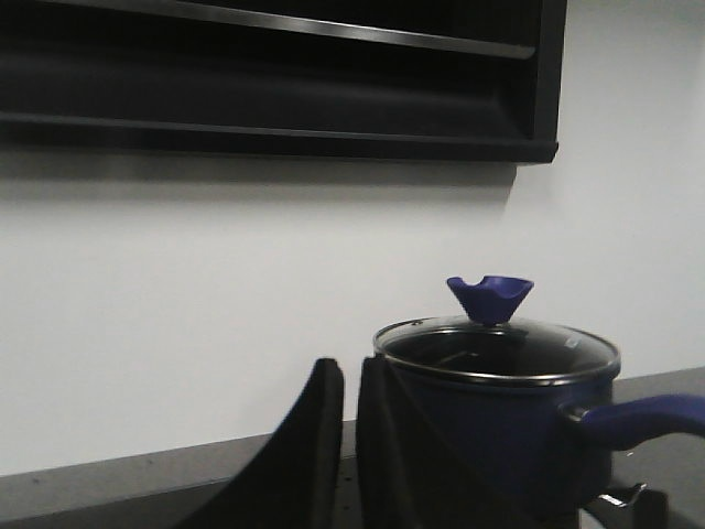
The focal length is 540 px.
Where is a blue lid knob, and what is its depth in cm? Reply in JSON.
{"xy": [490, 302], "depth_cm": 37.8}
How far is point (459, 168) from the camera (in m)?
0.677
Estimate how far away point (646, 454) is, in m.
0.547
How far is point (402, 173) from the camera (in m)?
0.651
